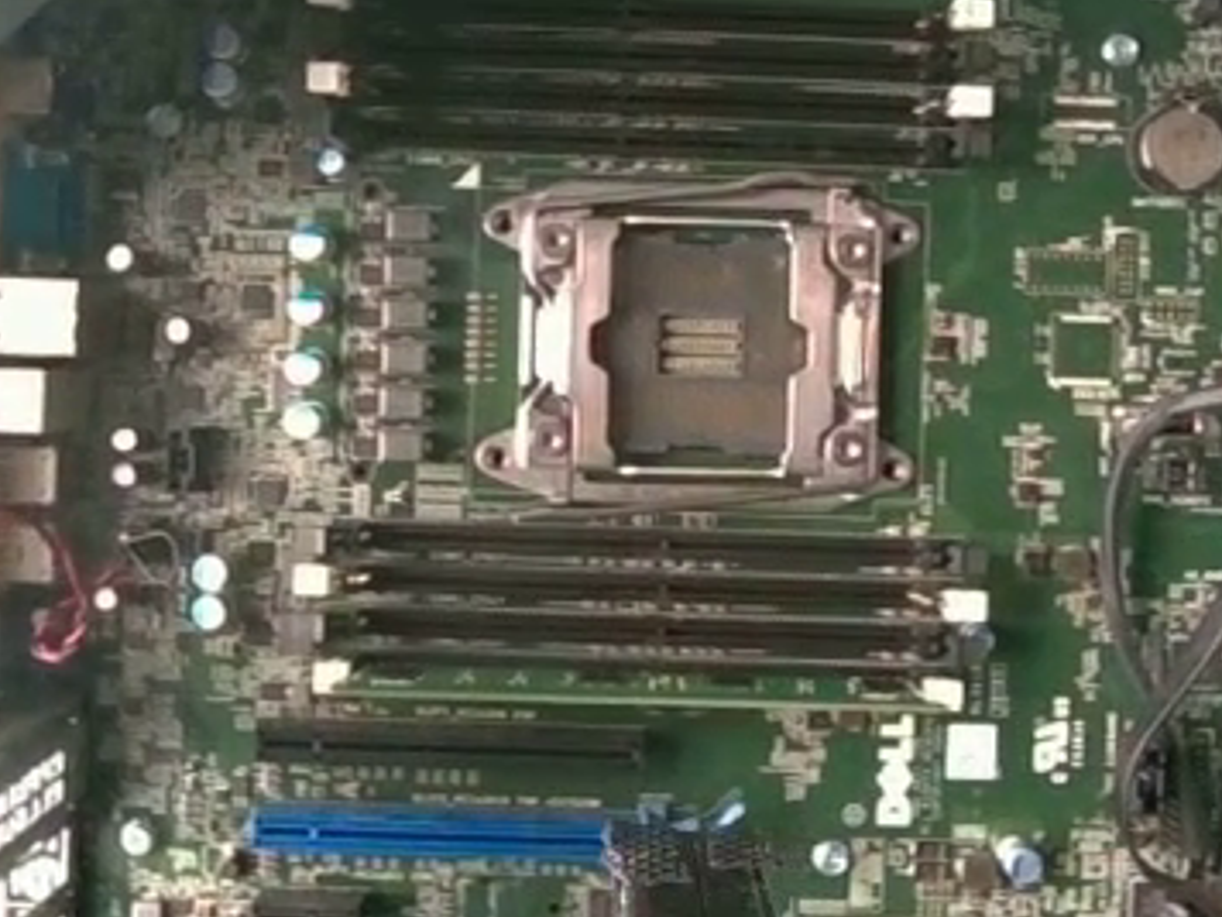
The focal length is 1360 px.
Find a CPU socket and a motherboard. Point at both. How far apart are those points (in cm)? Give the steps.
CPU socket: at (701, 321), depth ≈ 32.3 cm
Motherboard: at (623, 362), depth ≈ 32.2 cm
Offset across the image ≈ 2.1 cm
Depth offset = 32.3 − 32.2 = 0.1 cm
Distance = √(offset across the image² + depth offset²) = √(2.1² + 0.1²) = 2.1 cm
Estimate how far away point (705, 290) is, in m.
0.32
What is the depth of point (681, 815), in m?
0.33
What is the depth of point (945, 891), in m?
0.32
